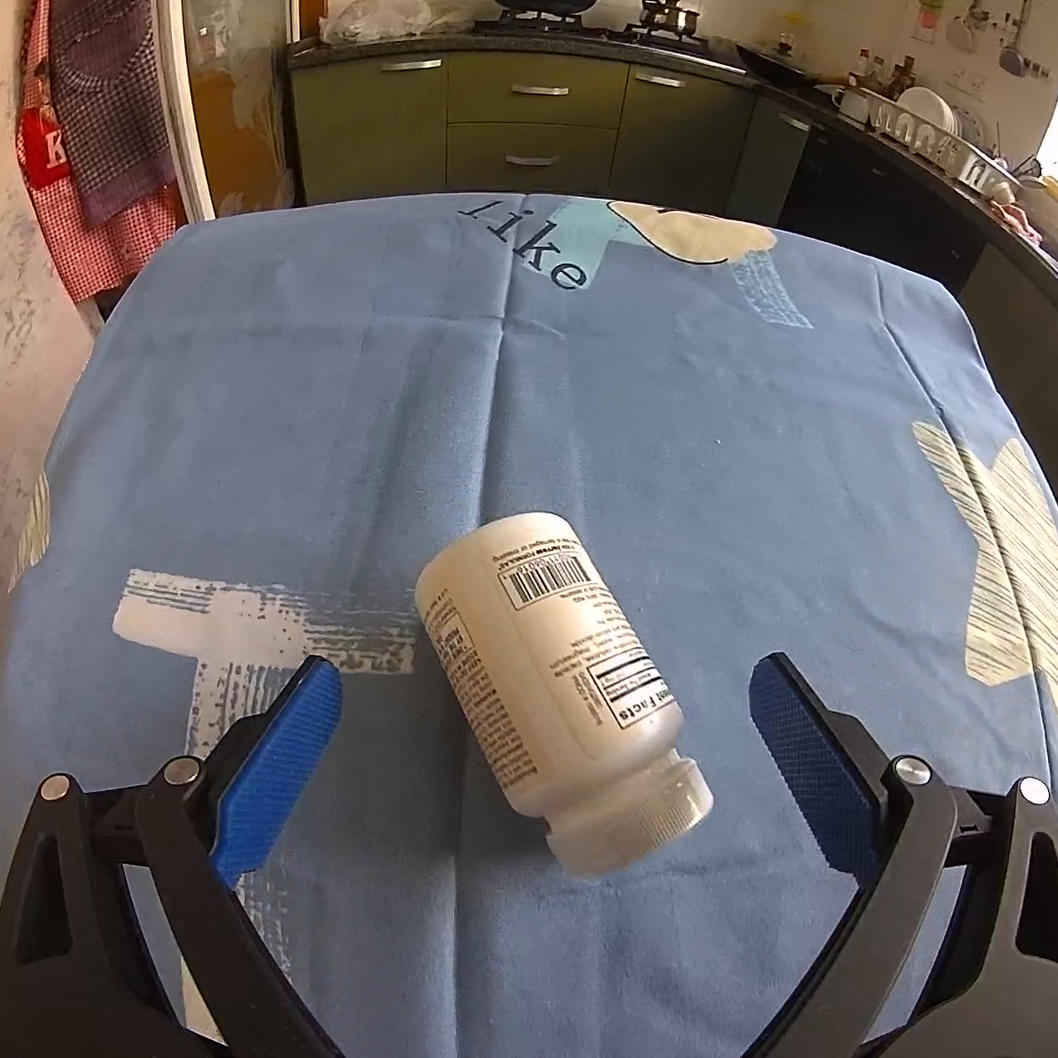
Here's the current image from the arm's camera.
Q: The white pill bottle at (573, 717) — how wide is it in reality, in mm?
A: 43
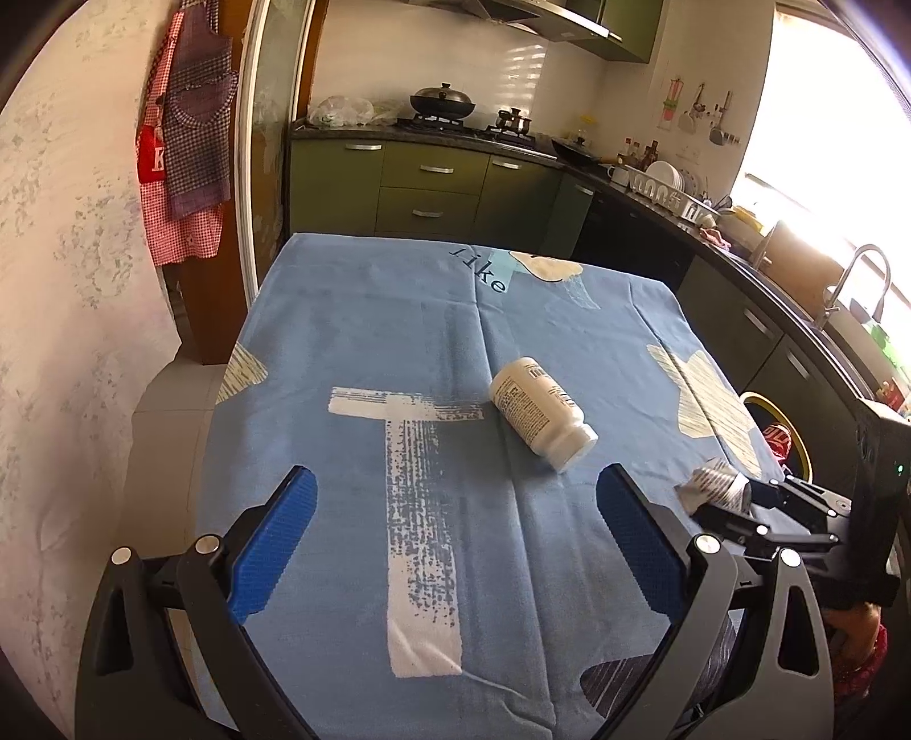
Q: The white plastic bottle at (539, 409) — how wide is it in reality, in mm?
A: 44
